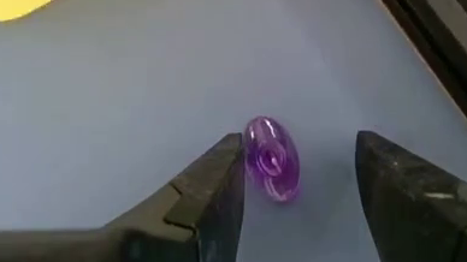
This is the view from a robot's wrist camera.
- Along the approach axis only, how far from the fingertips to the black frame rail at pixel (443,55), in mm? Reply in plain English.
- To be level with the black frame rail at pixel (443,55), the gripper must still advance 18 mm.
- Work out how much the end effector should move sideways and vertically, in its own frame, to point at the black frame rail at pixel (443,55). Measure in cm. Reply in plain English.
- In gripper coordinates, pointing the fingers straight at the black frame rail at pixel (443,55) calls for a shift of 4.4 cm right and 2.4 cm up.
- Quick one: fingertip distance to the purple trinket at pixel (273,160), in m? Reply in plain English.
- The purple trinket at pixel (273,160) lies roughly 0.008 m from the fingertips.
